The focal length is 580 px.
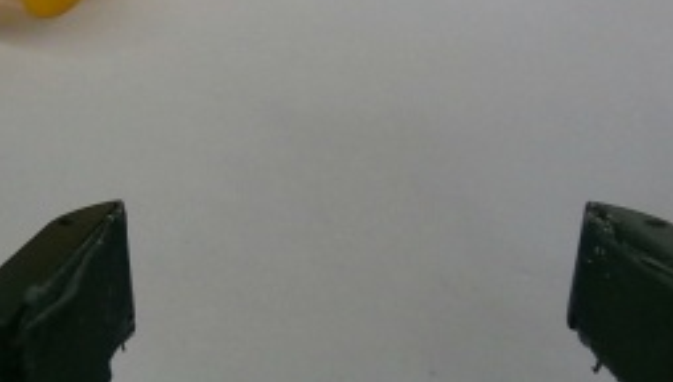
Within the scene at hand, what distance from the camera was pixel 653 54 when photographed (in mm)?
241

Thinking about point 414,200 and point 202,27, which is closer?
point 414,200

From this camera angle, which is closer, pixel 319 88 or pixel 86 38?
pixel 319 88

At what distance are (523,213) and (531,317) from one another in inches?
1.46

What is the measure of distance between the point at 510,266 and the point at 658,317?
110 mm

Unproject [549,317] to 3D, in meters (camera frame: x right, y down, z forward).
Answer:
(0.064, 0.038, 0.178)

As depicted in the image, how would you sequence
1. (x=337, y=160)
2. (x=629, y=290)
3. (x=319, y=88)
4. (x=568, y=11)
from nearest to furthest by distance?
(x=629, y=290) < (x=337, y=160) < (x=319, y=88) < (x=568, y=11)

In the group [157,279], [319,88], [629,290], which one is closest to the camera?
[629,290]

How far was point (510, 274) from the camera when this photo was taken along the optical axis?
0.186 meters

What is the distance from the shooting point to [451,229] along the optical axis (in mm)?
196

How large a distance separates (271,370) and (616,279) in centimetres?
11.0

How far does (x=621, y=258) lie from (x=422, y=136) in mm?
137

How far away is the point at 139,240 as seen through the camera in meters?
0.196

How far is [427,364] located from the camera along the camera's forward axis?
0.170 meters

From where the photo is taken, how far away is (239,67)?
0.244 meters

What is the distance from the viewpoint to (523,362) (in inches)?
6.69

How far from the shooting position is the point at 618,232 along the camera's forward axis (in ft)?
0.283

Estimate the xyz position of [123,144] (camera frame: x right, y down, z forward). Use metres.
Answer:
(-0.084, -0.018, 0.221)

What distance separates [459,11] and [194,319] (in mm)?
174

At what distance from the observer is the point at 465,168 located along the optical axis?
0.210 m

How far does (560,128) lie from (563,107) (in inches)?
0.44

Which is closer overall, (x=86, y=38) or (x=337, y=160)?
(x=337, y=160)

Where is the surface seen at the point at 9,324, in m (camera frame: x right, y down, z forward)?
(-0.036, 0.015, 0.061)
